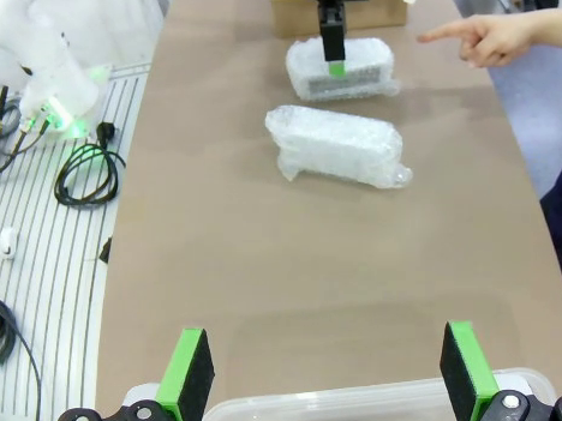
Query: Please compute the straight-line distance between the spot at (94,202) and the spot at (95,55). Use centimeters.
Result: ~157.7 centimeters
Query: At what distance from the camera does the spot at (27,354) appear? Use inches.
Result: ~26.1 inches
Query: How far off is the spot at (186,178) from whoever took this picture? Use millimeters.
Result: ~629 millimeters
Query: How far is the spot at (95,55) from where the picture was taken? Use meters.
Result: ~2.024 meters
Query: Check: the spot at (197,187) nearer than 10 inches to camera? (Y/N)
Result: N
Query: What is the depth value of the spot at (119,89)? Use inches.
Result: ~38.2 inches
